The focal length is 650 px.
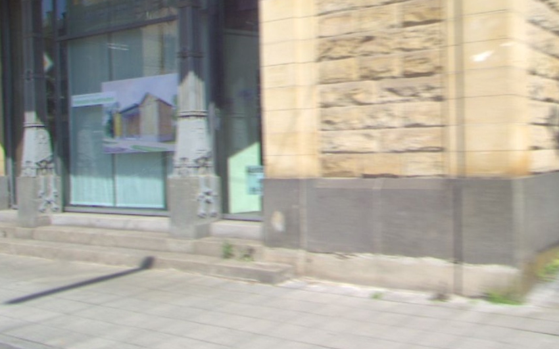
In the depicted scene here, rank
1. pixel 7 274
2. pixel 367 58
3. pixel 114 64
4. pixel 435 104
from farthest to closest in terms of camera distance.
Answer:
pixel 114 64
pixel 7 274
pixel 367 58
pixel 435 104

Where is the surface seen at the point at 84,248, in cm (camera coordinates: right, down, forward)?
(-247, 92, 897)

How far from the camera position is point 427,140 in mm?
5904

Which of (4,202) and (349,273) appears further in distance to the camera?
(4,202)

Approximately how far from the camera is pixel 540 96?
26.8 feet

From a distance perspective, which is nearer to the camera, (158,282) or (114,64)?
(158,282)

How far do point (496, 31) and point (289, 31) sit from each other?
2239 millimetres

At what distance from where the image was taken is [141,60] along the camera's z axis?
974 centimetres

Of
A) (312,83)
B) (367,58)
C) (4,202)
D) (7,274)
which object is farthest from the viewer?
(4,202)

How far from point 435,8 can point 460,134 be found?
1.14m

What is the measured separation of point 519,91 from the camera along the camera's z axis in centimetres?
705

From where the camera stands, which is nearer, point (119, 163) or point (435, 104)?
point (435, 104)

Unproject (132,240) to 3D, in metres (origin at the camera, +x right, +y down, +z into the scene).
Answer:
(-1.84, 0.82, 8.77)

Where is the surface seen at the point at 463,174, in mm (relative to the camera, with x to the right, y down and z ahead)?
(1734, 5, 5879)

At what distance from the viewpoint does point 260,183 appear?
23.9 feet

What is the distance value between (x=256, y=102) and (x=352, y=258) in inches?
79.5

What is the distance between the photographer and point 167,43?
859 cm

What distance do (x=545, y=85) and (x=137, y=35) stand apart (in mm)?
5831

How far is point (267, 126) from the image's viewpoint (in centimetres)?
727

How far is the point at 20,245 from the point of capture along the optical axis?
9975mm

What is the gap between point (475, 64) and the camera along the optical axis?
612 cm

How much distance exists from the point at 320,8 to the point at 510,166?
2653mm

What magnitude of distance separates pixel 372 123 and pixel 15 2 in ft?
22.7
